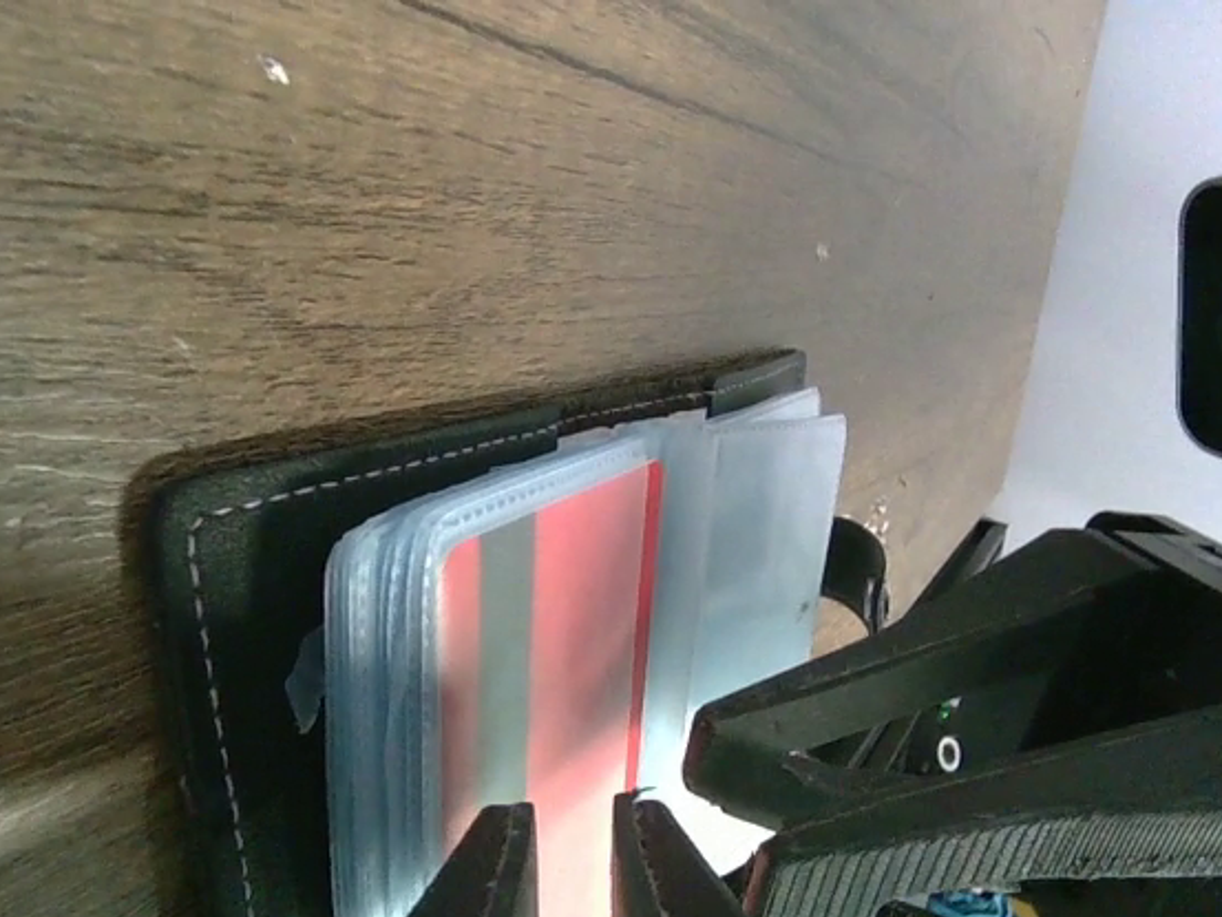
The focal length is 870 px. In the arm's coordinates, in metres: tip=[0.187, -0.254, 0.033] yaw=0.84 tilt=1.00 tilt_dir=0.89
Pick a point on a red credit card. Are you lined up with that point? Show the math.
Red credit card: pixel (544, 595)
Going straight down, the gripper lands at: (472, 806)
Gap right in the image ≈ 0.016 m
Gap up in the image ≈ 0.021 m
Image right, in the arm's axes = (cos(yaw), sin(yaw)) = (cos(0.84), sin(0.84)) = (0.667, 0.745)
Image up, in the arm's axes = (-sin(yaw), cos(yaw)) = (-0.745, 0.667)
Move = gap right · image right + gap up · image up = 0.016 · (0.667, 0.745) + 0.021 · (-0.745, 0.667) = (-0.005, 0.026) m
Target = tip + move = (0.187, -0.254) + (-0.005, 0.026) = (0.182, -0.228) m
Distance to move = √((-0.005)² + 0.026²) = 0.026 m
Lined up (within 0.02 m)? 0.026 ≥ 0.02, so no
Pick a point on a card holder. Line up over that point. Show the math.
Card holder: pixel (230, 535)
Going straight down, the gripper lands at: (472, 806)
Gap right in the image ≈ -0.019 m
Gap up in the image ≈ 0.039 m
Image right, in the arm's axes = (cos(yaw), sin(yaw)) = (cos(0.84), sin(0.84)) = (0.667, 0.745)
Image up, in the arm's axes = (-sin(yaw), cos(yaw)) = (-0.745, 0.667)
Move = gap right · image right + gap up · image up = -0.019 · (0.667, 0.745) + 0.039 · (-0.745, 0.667) = (-0.042, 0.012) m
Target = tip + move = (0.187, -0.254) + (-0.042, 0.012) = (0.145, -0.242) m
Distance to move = √((-0.042)² + 0.012²) = 0.044 m
Lined up before moving (within 0.02 m)? 0.044 ≥ 0.02, so no
